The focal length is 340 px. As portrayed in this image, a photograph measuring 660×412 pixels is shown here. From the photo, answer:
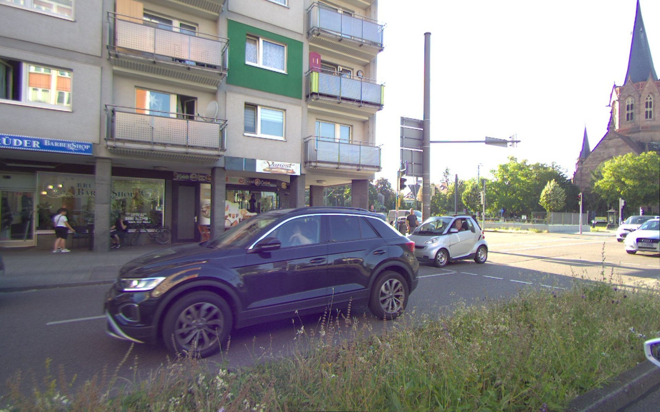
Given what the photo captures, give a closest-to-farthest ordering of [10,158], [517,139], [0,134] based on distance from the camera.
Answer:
[0,134]
[10,158]
[517,139]

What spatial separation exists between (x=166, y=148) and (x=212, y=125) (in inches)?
67.5

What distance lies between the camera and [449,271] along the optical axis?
29.1ft

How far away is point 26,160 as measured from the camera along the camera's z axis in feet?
40.2

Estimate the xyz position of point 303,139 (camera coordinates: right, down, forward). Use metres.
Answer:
(-1.30, -2.96, 15.04)

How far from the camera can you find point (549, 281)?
743 centimetres

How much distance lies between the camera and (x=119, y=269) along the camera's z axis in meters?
8.54

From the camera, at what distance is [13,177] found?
12688 mm

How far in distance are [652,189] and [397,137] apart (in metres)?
76.1

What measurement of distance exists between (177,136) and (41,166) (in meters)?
5.58

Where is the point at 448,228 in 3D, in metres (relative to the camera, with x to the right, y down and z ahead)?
(3.64, 0.59, 10.64)

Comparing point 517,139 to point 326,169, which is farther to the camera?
point 517,139

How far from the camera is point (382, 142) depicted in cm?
1606

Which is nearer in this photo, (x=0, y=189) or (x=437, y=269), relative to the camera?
(x=437, y=269)

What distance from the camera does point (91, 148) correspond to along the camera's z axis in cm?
1110

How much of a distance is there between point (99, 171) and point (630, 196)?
288 feet

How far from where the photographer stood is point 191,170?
50.7 feet

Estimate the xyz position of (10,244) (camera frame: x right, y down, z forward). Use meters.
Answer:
(-4.94, 0.54, 5.19)

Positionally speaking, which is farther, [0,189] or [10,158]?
[0,189]

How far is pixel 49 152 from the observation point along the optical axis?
11201 millimetres

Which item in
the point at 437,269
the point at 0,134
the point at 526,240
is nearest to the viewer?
the point at 437,269

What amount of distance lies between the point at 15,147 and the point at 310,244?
1123 centimetres

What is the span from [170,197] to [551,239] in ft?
65.8
